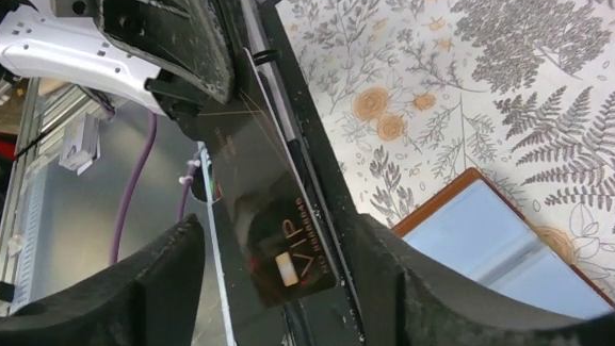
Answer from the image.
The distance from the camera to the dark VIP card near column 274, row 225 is 16 centimeters.
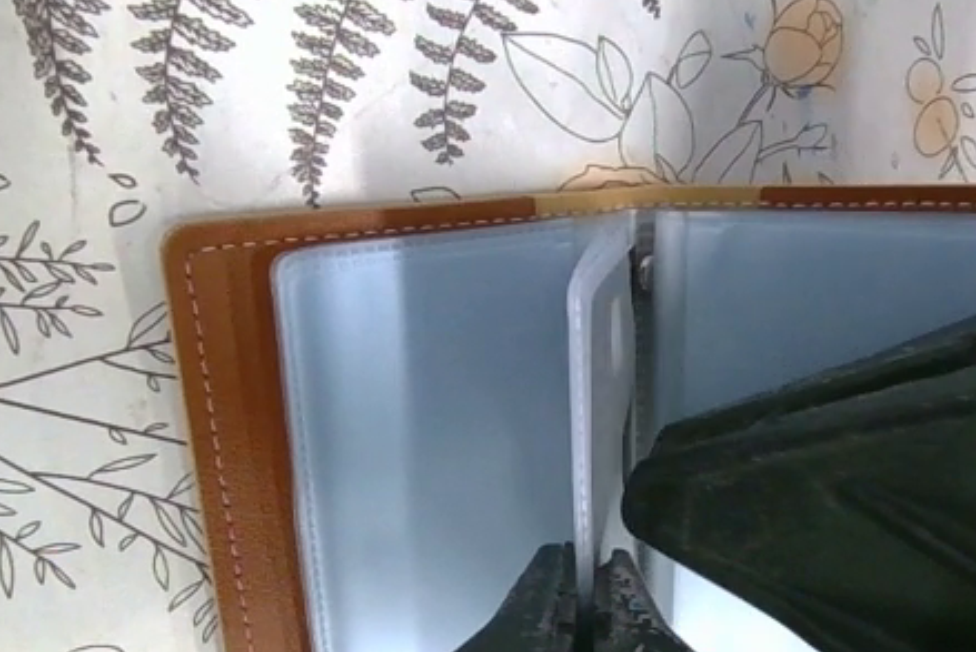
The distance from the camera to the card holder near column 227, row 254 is 14 centimeters.
